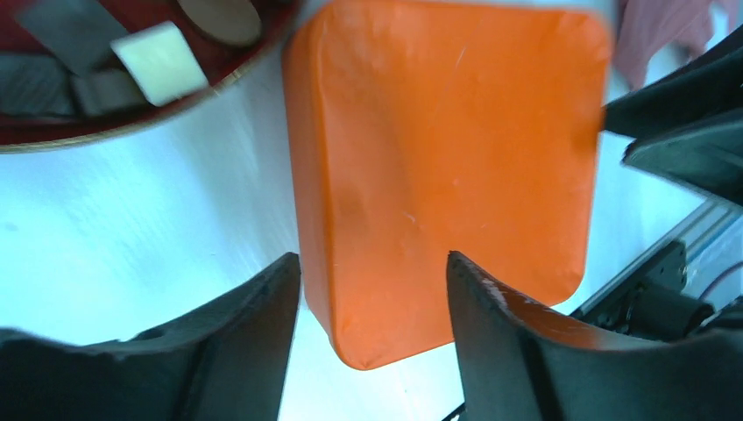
**Question:** If this photo were mirrored left to right, would the part of the red plate seen at column 26, row 133 end up on the right half?
1. yes
2. no
**Answer:** 1

**Question:** If you had to point to where the red plate seen at column 26, row 133 is, would you point right or left of centre?
1. right
2. left
**Answer:** 2

